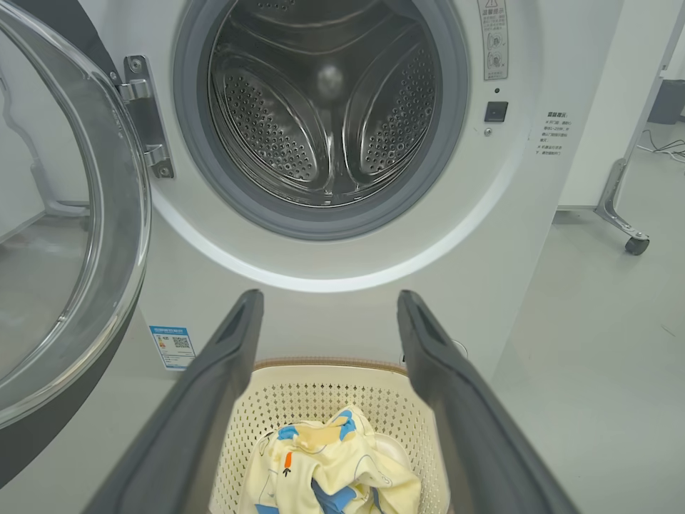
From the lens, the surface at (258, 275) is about 19.6 inches away.
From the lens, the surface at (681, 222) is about 47.0 inches away.
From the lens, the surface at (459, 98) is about 14.6 inches away.
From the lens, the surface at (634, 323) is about 30.4 inches away.
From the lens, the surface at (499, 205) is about 16.6 inches away.
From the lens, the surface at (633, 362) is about 26.9 inches away.
